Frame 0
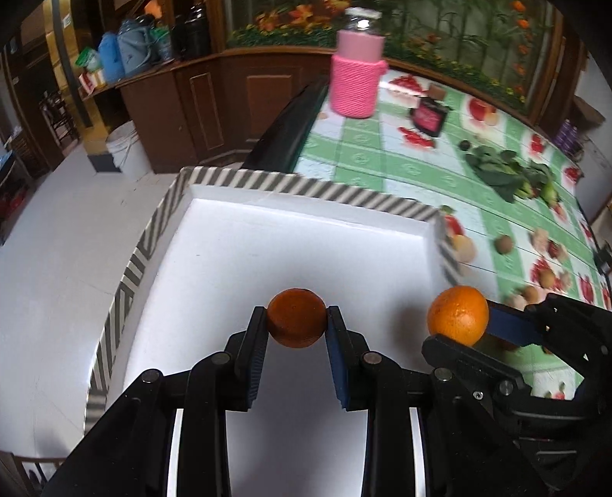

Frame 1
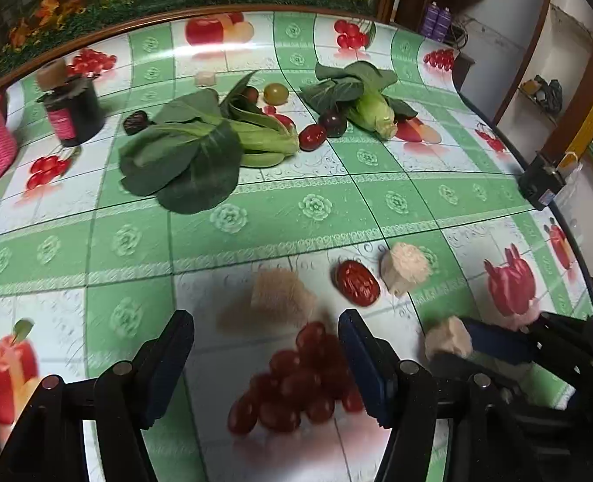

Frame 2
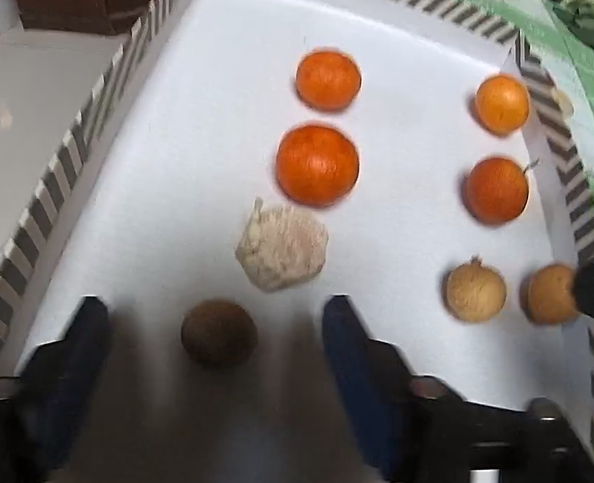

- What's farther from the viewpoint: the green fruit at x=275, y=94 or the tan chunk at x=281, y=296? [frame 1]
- the green fruit
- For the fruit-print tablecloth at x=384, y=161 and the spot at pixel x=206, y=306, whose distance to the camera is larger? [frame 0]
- the fruit-print tablecloth at x=384, y=161
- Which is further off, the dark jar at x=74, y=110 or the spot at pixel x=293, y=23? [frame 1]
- the spot at pixel x=293, y=23
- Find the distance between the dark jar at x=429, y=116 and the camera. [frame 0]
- about 30.7 centimeters
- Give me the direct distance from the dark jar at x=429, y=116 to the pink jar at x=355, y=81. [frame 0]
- about 13.4 centimeters
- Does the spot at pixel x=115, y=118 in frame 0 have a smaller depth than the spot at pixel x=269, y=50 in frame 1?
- no
